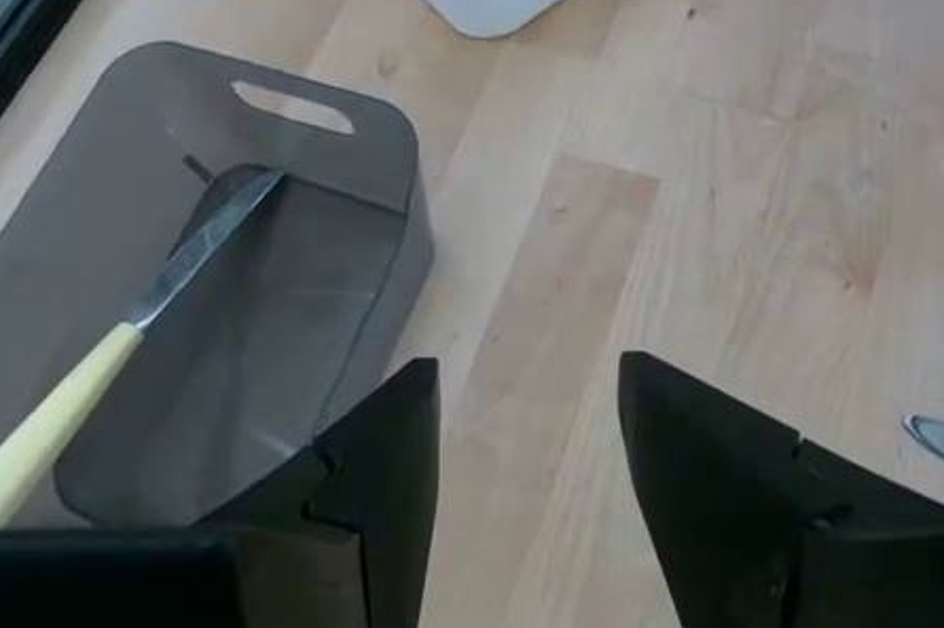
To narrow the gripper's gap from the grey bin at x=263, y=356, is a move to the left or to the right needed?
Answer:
Left.
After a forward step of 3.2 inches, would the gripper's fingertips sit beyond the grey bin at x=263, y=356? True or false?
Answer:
False.
